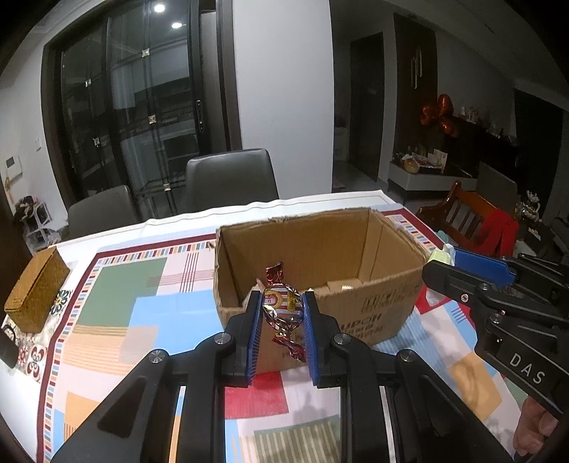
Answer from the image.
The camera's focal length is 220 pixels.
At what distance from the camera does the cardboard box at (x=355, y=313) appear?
about 8.1 inches
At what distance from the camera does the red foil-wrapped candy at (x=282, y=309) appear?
about 4.2 inches
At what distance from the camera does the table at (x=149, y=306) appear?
about 14.0 inches
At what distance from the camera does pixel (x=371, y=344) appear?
about 10.7 inches
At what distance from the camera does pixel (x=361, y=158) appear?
about 118.4 inches
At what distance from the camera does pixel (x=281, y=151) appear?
about 51.2 inches
